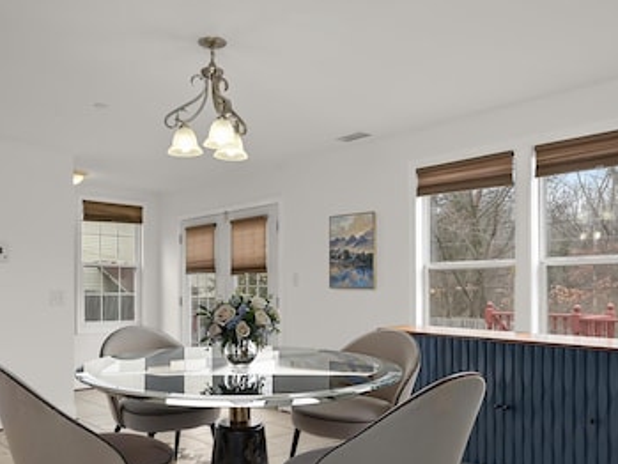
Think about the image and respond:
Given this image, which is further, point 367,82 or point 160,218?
point 160,218

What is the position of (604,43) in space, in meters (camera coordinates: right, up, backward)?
(1.51, 0.97, -3.35)

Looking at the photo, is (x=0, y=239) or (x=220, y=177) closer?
(x=0, y=239)

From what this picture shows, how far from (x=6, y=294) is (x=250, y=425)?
330cm

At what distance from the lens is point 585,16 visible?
302cm

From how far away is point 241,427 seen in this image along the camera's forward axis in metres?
2.69

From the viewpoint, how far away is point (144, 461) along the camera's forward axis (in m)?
2.25

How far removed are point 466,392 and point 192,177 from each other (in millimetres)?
5304

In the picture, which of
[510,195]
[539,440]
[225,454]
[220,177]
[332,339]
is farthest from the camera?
[220,177]

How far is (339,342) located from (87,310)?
129 inches

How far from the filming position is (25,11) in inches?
107

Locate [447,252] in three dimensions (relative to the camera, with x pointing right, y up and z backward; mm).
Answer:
(1056, -162, -4883)

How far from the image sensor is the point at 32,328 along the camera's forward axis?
5.18 metres

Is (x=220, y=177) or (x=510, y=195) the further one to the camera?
(x=220, y=177)

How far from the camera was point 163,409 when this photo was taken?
3190mm

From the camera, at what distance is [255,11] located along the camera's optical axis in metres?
2.81

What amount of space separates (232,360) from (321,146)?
2905 millimetres

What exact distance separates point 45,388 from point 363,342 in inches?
124

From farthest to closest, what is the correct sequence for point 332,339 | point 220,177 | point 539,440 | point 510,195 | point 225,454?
1. point 220,177
2. point 332,339
3. point 510,195
4. point 539,440
5. point 225,454

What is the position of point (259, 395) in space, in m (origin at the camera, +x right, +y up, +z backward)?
(-0.18, -0.58, -2.16)

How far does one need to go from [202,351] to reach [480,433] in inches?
74.9

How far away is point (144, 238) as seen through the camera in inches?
299

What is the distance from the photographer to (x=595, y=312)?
13.5 ft
